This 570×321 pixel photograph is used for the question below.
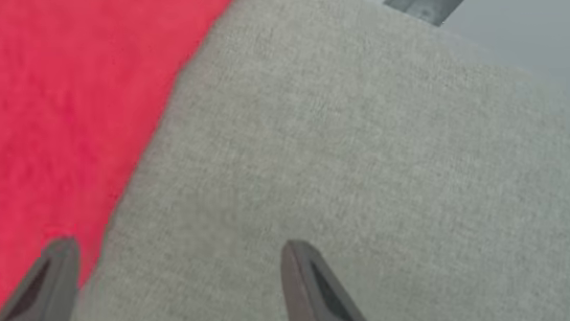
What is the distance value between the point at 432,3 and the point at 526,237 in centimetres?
43.5

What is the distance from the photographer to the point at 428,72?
310 millimetres

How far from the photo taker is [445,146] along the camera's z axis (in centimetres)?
29.2

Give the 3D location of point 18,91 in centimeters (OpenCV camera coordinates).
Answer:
(-12.0, -3.1, 21.9)

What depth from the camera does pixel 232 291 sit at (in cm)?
22.3

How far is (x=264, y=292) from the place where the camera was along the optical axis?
228 millimetres

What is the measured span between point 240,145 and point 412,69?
0.375ft

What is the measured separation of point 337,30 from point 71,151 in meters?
0.16

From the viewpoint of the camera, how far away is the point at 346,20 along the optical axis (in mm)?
306

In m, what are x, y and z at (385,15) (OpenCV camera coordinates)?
(0.056, -0.083, 0.317)

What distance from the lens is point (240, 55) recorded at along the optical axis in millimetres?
271

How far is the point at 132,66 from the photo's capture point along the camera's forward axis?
0.24 metres

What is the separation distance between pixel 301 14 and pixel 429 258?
0.14m

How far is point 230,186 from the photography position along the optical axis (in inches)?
9.44

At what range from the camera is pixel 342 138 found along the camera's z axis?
0.27 meters

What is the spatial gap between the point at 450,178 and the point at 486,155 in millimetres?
29

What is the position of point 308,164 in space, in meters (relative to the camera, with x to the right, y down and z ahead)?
(0.010, 0.002, 0.259)

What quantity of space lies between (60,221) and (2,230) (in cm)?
2.4
